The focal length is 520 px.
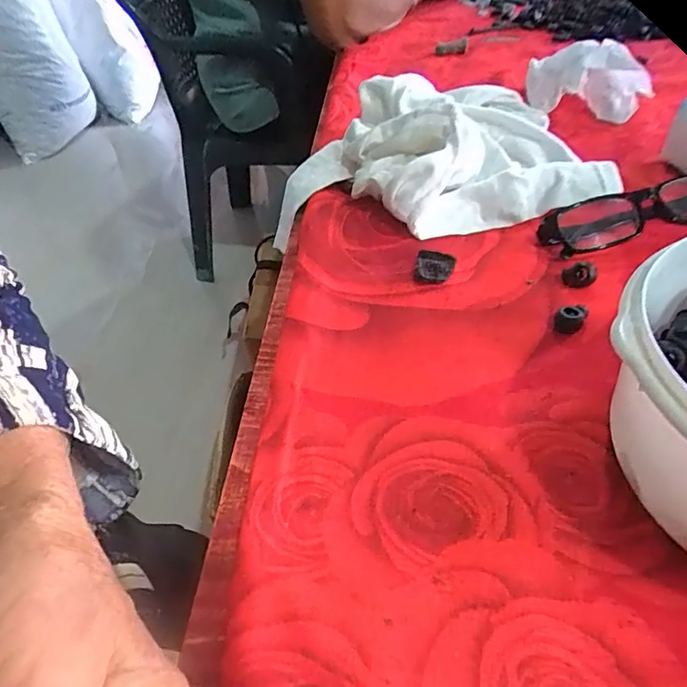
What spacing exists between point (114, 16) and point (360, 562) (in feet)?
6.623

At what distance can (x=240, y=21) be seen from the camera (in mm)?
811

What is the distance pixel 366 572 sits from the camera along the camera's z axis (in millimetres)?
203

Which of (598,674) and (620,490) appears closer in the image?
(598,674)

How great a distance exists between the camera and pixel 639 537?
0.682ft

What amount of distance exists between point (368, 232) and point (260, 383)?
0.148 metres

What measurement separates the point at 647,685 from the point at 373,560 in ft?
0.327

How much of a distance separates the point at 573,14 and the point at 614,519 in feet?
2.320

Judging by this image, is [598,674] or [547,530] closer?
[598,674]

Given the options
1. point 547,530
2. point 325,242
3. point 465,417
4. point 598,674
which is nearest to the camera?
point 598,674

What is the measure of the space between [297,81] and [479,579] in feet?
2.717

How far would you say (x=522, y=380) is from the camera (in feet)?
0.890

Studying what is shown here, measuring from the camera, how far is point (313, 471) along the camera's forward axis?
0.793ft

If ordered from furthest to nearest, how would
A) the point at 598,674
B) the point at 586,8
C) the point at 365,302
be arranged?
the point at 586,8, the point at 365,302, the point at 598,674

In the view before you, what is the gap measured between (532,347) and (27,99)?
184.7 centimetres

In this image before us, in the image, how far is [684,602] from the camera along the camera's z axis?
187mm

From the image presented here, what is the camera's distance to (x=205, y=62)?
87.3 centimetres

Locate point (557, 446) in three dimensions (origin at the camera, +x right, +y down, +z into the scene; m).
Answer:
(0.099, 0.048, 0.240)

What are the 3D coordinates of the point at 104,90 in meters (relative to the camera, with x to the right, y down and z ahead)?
(-0.853, -0.905, 1.846)

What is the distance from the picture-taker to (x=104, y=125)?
6.364 feet

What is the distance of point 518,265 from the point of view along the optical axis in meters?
0.337

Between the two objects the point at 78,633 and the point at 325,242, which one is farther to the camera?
the point at 325,242

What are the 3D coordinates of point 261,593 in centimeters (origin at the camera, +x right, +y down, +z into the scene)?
(-3.1, 9.5, 19.5)
